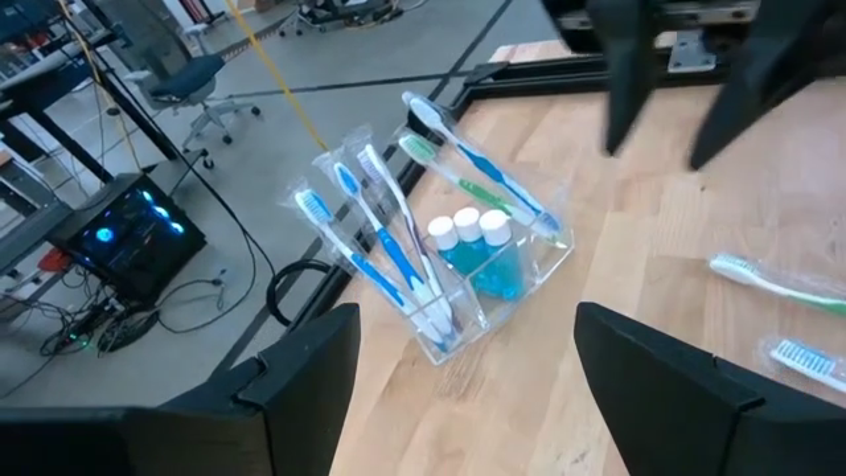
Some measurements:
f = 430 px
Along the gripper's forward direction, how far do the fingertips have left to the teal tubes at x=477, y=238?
The teal tubes at x=477, y=238: 24.5 cm.
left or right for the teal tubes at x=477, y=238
Going by the photo, right.
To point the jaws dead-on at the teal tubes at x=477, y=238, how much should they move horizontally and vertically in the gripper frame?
It's 3.2 cm right and 6.5 cm down in the gripper's frame.
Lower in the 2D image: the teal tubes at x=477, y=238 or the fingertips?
The fingertips are lower in the 2D image.
